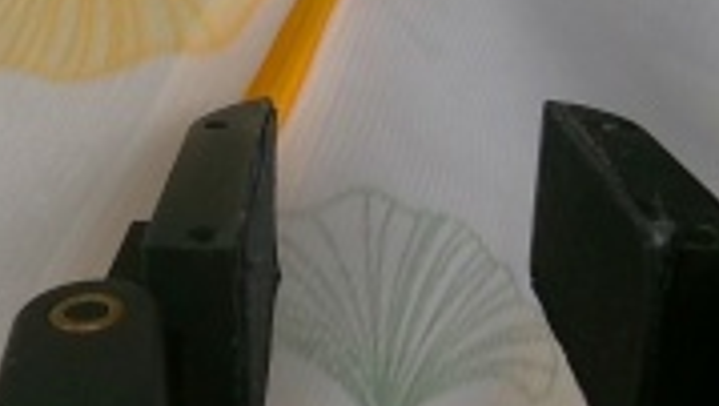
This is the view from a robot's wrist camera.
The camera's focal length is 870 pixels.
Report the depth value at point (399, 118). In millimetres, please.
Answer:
Point (399, 118) sits about 161 millimetres away.
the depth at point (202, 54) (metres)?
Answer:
It's about 0.150 metres away.
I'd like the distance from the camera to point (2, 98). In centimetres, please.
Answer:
The camera is 13.8 centimetres from point (2, 98).
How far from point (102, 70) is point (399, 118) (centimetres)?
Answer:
Roughly 5.4 centimetres.
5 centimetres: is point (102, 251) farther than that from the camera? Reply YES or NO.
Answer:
YES.
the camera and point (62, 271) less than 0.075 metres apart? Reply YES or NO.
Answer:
NO.
